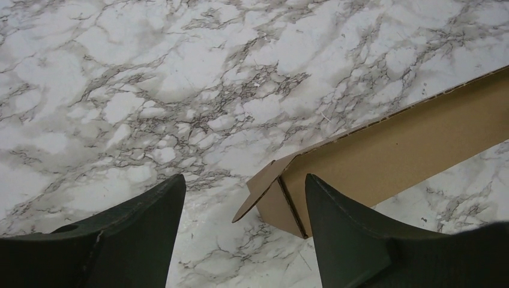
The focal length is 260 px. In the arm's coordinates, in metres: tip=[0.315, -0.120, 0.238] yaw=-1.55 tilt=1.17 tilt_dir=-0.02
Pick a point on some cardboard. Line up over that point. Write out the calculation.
Cardboard: pixel (384, 156)
Where the gripper would land: (233, 206)
Offset right in the picture: about 0.115 m
Offset up in the picture: about 0.027 m
Picture right, in the arm's axes = (cos(yaw), sin(yaw)) = (cos(-1.55), sin(-1.55)) = (0.021, -1.000)
Picture up, in the arm's axes = (-sin(yaw), cos(yaw)) = (1.000, 0.021)
Move = offset right * picture right + offset up * picture up = 0.115 * (0.021, -1.000) + 0.027 * (1.000, 0.021) = (0.029, -0.114) m
New position = tip + move = (0.315, -0.120) + (0.029, -0.114) = (0.344, -0.234) m
Distance to move = sqrt(0.029^2 + (-0.114)^2) = 0.118 m
Lined up to begin with (within 0.02 m)? 0.118 >= 0.02, so no
